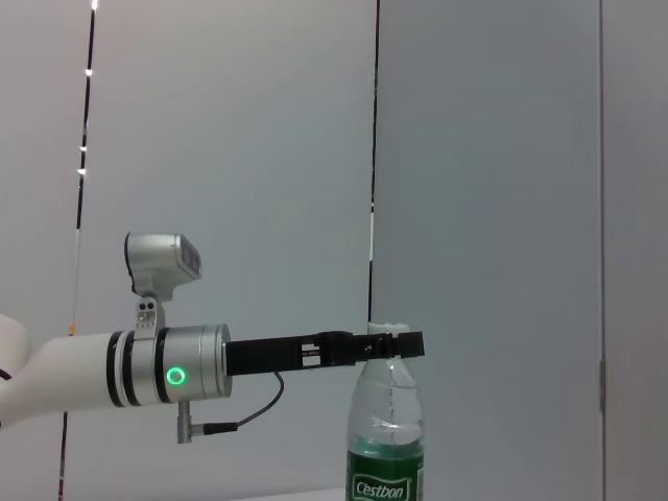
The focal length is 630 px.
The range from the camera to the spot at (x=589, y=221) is 23.9 inches.
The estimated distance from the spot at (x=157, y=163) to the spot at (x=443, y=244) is 15.0 inches.
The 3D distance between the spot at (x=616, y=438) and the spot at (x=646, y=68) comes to 13.0 inches.
